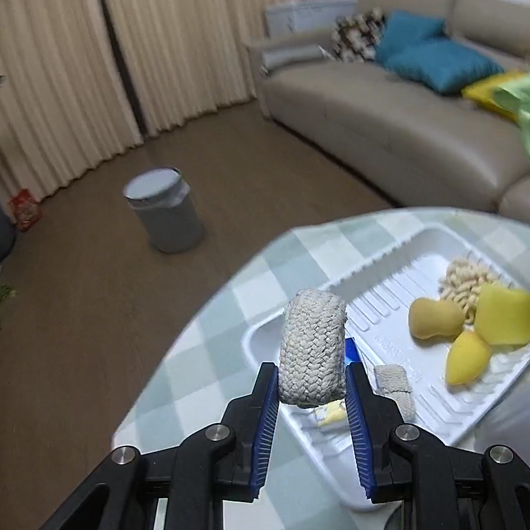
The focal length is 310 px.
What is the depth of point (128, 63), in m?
1.568
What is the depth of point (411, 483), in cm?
6.3
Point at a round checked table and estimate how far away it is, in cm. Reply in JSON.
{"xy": [222, 334], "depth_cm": 33.4}
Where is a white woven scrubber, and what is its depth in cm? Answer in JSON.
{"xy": [313, 347], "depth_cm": 11.4}
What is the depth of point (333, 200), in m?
1.203
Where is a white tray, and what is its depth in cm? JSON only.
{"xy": [417, 239], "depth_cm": 35.3}
